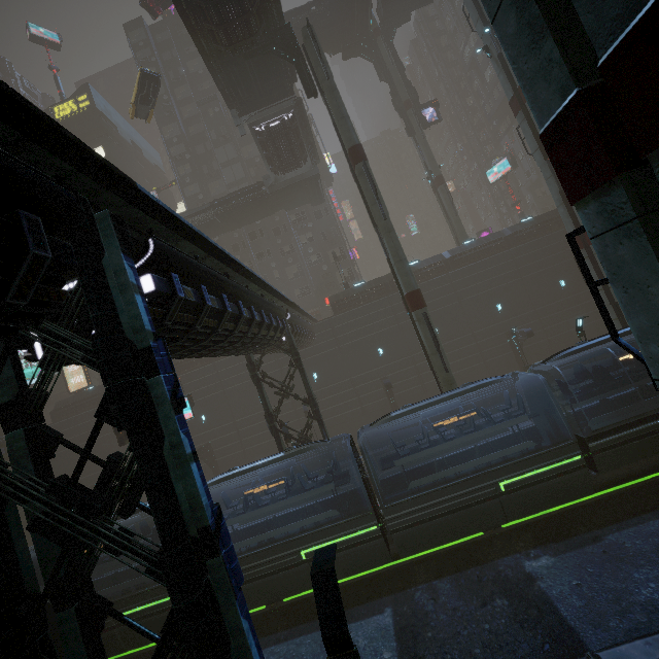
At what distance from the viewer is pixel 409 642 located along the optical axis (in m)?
10.6

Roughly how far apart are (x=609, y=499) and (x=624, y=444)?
278 centimetres

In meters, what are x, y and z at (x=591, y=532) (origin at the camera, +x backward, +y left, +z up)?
(-12.21, -9.71, -7.54)

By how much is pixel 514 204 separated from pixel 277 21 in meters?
34.3

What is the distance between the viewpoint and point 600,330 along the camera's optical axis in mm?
29750

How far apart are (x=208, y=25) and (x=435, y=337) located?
70.4 ft

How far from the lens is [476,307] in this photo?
101ft

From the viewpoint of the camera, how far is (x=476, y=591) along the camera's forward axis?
11562mm

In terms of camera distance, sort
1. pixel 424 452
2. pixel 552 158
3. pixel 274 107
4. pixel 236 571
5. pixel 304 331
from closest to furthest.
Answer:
pixel 552 158
pixel 236 571
pixel 424 452
pixel 304 331
pixel 274 107

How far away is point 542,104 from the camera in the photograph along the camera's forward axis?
14.5 ft

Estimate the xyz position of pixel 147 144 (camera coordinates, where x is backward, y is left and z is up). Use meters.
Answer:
(-60.06, 33.13, 33.69)

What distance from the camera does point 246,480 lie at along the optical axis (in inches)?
1238

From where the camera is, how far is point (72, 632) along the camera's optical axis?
17.2ft

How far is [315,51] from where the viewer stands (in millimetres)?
19359

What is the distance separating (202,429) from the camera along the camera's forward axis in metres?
32.1

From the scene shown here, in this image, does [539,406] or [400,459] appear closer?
[400,459]

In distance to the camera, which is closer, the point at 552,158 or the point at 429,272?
the point at 552,158

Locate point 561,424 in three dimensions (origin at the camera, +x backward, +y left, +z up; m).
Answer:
(-13.05, -9.19, -3.77)

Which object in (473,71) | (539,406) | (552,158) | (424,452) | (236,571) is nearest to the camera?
(552,158)

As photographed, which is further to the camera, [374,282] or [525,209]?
[525,209]

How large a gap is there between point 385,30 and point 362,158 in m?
28.9

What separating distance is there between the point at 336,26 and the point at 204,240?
4071 cm

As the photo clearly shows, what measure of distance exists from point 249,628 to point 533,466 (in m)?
11.9
